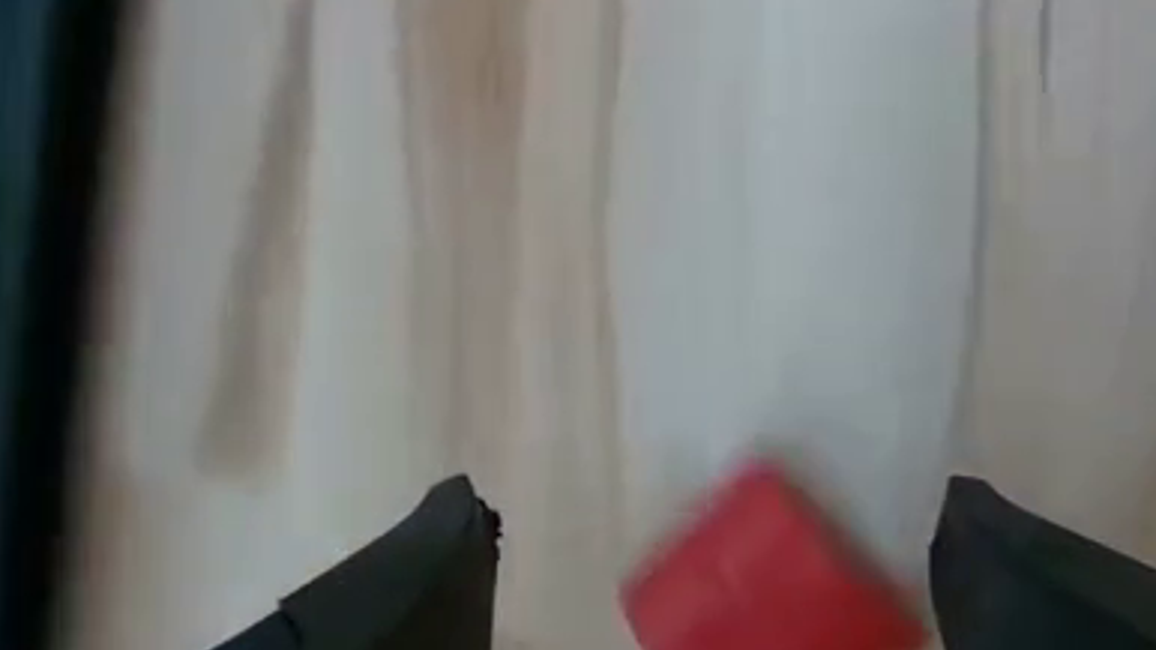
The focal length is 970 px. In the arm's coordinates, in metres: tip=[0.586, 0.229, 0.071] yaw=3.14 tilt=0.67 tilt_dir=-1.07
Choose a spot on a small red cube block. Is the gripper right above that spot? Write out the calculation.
Small red cube block: at (768, 612)
Going straight down, the gripper lands at: (735, 539)
Error right in the picture: about 0.003 m
Error up in the picture: about -0.009 m
Picture right, in the arm's axes = (cos(yaw), sin(yaw)) = (cos(3.14), sin(3.14)) = (-1.000, 0.002)
Picture up, in the arm's axes = (-sin(yaw), cos(yaw)) = (-0.002, -1.000)
Move = error right * picture right + error up * picture up = 0.003 * (-1.000, 0.002) + (-0.009) * (-0.002, -1.000) = (-0.003, 0.009) m
Goal = tip + move = (0.586, 0.229) + (-0.003, 0.009) = (0.583, 0.238) m
Distance to move = sqrt((-0.003)^2 + 0.009^2) = 0.009 m
Lined up (within 0.02 m)? 0.009 < 0.02, so yes
